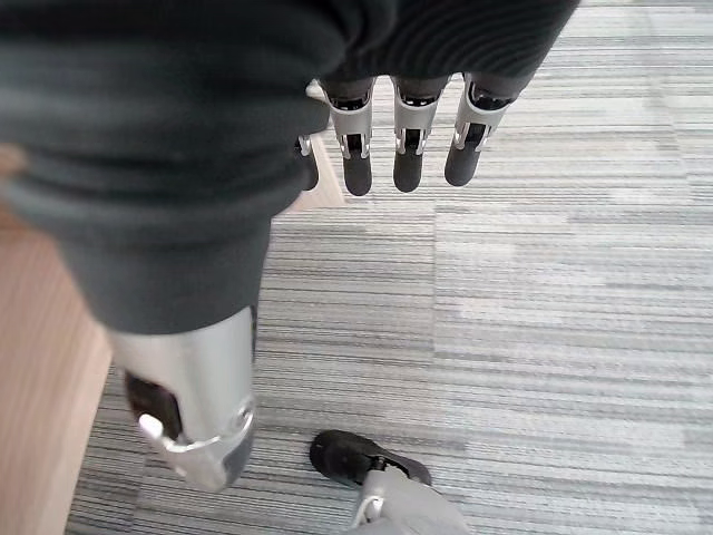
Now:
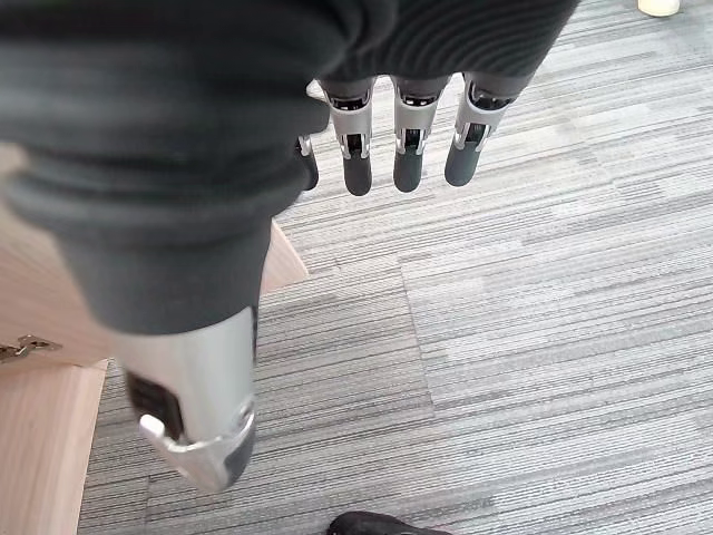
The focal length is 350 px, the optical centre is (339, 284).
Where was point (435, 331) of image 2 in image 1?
[452, 286]
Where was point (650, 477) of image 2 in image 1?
[621, 470]
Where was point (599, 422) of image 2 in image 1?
[589, 409]
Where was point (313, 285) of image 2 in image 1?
[346, 214]
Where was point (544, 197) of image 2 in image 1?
[606, 176]
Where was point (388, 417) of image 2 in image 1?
[389, 351]
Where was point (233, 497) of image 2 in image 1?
hidden
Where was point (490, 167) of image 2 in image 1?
[559, 130]
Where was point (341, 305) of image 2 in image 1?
[368, 240]
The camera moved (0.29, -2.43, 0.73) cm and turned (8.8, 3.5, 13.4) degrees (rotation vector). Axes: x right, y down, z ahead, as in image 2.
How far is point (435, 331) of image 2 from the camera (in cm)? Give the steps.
In image 1: (452, 286)
Lens distortion: small
With the camera's turn undone = (452, 286) rotated by (-8.8, -3.5, -13.4) degrees = (433, 316)
Disparity in y = 316 - 331 = -15 px
Pixels from centre = 316 - 284 = 32 px
Depth = (focal length * move down - pixels from centre * move ahead) / disparity = (350 * (-2.43) - 32 * 0.73) / (-15) = (-850.5 - 23.36) / (-15) = -873.86 / (-15) = 58.3 cm
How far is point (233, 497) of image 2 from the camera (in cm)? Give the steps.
In image 1: hidden, so can't triangulate
Depth by eye ~ 51.9 cm
